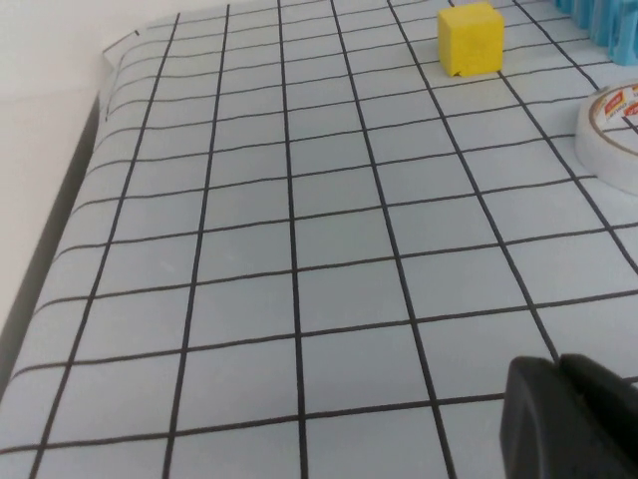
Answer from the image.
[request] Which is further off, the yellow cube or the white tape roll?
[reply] the yellow cube
